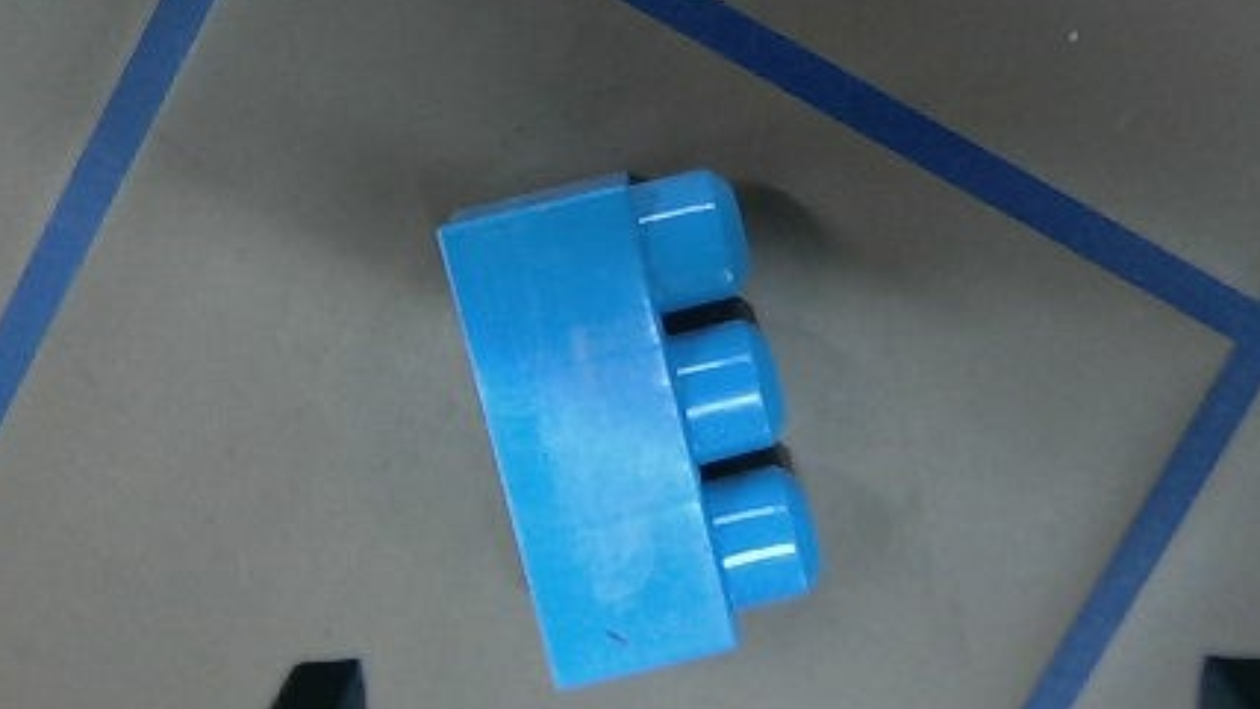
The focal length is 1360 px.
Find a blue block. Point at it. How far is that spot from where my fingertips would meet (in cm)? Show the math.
Where the fingertips would meet: at (790, 689), depth ≈ 16.0 cm
Blue block: at (607, 407), depth ≈ 26.1 cm
Ahead = object depth - fingertip depth = 26.1 - 16.0 = 10.1 cm
Right of the fingertips ≈ -2.7 cm
Down from the fingertips ≈ -1.8 cm
Distance = √(ahead² + right² + down²) = √(10.1² + (-2.7)² + (-1.8)²) = 10.6 cm
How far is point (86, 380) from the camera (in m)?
0.289
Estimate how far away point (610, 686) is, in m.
0.301
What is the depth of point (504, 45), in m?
0.283
